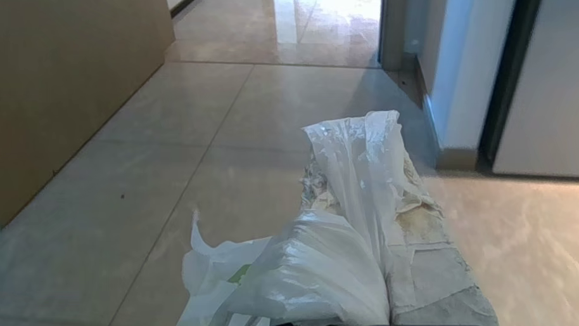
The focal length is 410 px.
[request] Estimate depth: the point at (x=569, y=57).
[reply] Roughly 35.4in.
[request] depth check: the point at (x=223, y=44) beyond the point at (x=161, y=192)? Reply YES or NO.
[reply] YES.
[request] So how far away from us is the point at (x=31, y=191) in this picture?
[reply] Roughly 46.2in.
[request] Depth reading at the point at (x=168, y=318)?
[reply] Roughly 33.8in.
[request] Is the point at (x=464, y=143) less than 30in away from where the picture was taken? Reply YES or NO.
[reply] NO.
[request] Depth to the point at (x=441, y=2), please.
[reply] Roughly 49.2in.
